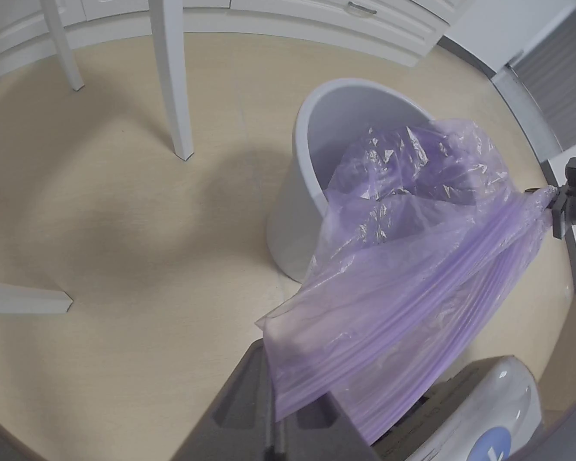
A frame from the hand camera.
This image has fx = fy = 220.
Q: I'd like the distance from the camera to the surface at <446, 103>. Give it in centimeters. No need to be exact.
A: Estimated at 79cm.
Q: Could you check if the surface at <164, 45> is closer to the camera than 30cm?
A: yes
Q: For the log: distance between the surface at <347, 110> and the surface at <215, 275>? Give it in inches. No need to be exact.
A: About 12in, straight-line.
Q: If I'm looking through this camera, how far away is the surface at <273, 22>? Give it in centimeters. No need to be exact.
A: 53cm or so.
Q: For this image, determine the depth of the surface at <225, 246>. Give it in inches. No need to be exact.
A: 14in from the camera.
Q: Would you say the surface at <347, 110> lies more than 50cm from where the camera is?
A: no
